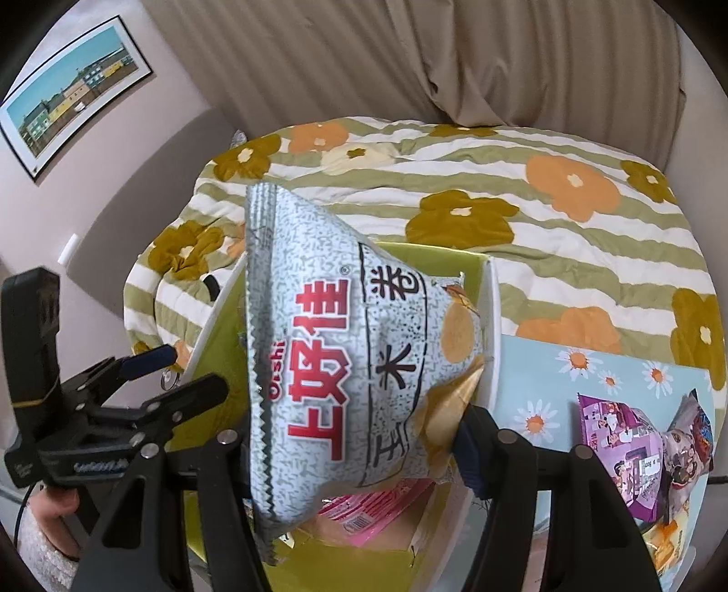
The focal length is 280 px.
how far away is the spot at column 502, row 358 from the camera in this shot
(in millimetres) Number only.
269
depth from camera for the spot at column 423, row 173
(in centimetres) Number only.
70.4
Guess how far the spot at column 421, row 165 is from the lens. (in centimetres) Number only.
72.3
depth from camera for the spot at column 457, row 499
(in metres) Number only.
0.133
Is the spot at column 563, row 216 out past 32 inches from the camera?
no
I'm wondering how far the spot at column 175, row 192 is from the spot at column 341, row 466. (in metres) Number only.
1.259
